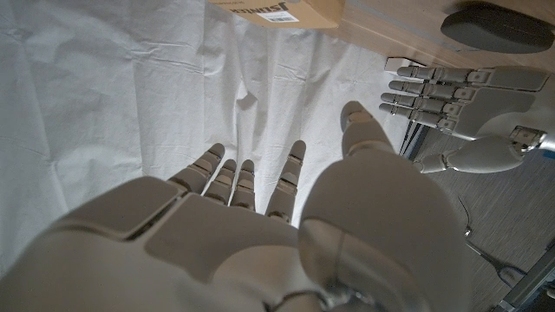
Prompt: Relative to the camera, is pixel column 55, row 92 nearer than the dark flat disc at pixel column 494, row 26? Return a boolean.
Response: False

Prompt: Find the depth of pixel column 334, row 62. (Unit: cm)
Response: 68.7

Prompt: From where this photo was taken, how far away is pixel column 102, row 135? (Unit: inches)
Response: 22.0

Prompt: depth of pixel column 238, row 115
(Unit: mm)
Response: 642

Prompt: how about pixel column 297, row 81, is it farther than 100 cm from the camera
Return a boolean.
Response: False

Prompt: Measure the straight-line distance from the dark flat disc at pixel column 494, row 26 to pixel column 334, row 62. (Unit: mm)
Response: 450

